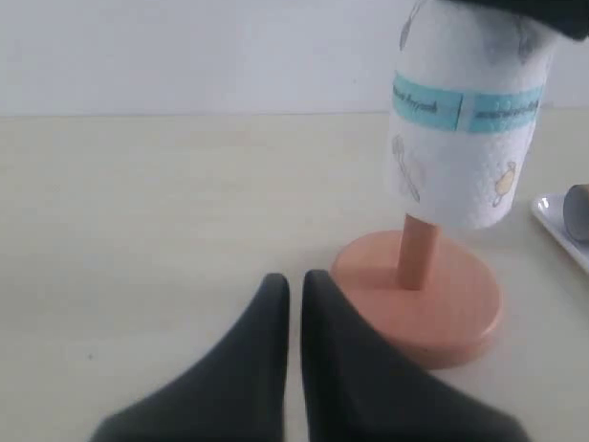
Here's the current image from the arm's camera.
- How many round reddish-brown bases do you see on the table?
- Just one.
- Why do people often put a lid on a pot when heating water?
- A lid keeps the heat in, so the water boils sooner.
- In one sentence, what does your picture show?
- It shows a white cylindrical object with a teal band around it, held above a round reddish-brown stand on a pale table.
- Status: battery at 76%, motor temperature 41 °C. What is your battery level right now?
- My battery is at 76%.
- Estimate depth: the holder at (441, 314). Reply in plain English.
- Looking through the camera, the holder at (441, 314) is about 328 mm away.
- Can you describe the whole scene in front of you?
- I see a pale tabletop with a light wall behind it. On the right, a white roll-like object with a teal band is raised over a reddish-brown round base with a short post, and part of a light tray shows at the right edge. Dark gripper parts reach in from the bottom and the top right.
